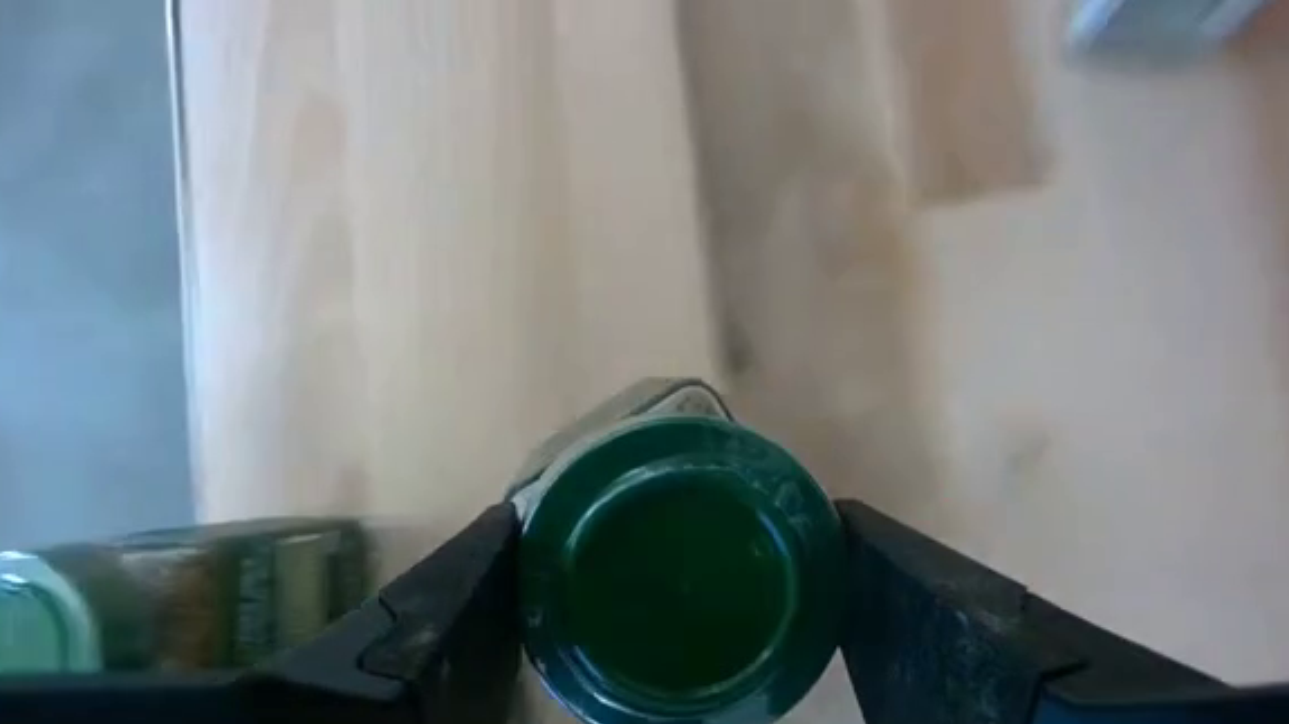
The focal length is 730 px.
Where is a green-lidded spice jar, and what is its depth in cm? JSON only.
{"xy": [675, 577], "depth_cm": 8.9}
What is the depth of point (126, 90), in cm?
146.2
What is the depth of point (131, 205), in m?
1.438
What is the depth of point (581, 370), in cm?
23.8
